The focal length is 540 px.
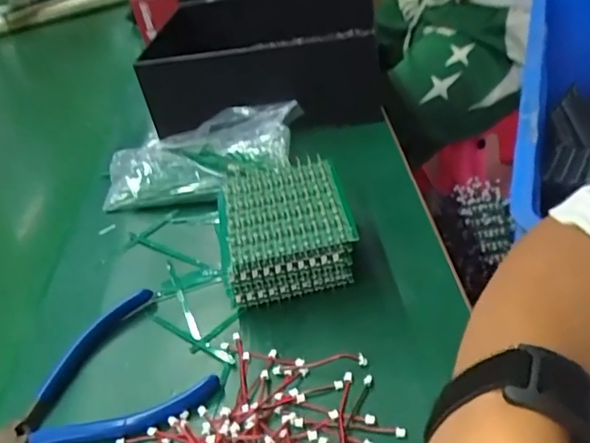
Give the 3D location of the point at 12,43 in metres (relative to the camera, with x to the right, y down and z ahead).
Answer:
(-0.805, -0.508, 1.542)

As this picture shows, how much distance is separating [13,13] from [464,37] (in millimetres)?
1083

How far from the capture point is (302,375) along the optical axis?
1.044 ft

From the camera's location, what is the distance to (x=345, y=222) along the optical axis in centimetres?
34.2

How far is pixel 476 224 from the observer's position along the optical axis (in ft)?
2.48

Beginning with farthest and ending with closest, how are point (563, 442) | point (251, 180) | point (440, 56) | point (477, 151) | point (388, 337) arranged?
point (477, 151), point (440, 56), point (251, 180), point (388, 337), point (563, 442)

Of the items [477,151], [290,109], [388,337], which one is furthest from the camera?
[477,151]

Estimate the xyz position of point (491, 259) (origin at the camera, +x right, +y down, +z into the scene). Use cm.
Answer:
(26.1, 5.1, 72.8)

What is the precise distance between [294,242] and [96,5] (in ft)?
4.32

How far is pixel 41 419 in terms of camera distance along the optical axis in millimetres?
322

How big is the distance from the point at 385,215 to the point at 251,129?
7.15 inches

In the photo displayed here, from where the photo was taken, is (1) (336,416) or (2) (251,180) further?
(2) (251,180)

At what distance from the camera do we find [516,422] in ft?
0.60

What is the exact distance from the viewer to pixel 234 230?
35.7cm

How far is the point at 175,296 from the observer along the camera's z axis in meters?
0.40

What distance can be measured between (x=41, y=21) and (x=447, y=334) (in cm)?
149.3

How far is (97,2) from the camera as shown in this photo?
1384 millimetres

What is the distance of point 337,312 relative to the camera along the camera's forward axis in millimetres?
358

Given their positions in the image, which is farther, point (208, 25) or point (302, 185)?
point (208, 25)

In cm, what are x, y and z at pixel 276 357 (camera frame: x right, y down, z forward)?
(-1.1, 8.3, 33.3)

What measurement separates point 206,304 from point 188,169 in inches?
5.71

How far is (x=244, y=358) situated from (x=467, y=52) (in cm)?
85.9
